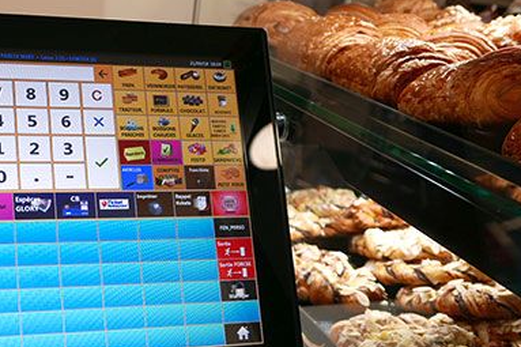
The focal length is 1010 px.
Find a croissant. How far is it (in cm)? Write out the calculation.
Location: (403, 65)
Endpoints: (373, 85), (435, 46)
Size in pixels = sqrt((435 - 373)**2 + (85 - 46)**2) = 73 px
Physical size ~ 6.5 cm
Depth = focal length * physical size / size in pixels = 1010 * 6.5 / 73 = 89.9 cm
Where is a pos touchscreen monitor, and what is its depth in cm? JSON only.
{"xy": [26, 208], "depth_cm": 74.6}
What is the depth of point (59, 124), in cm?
76.0
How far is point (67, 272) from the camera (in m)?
0.75
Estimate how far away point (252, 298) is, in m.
0.78
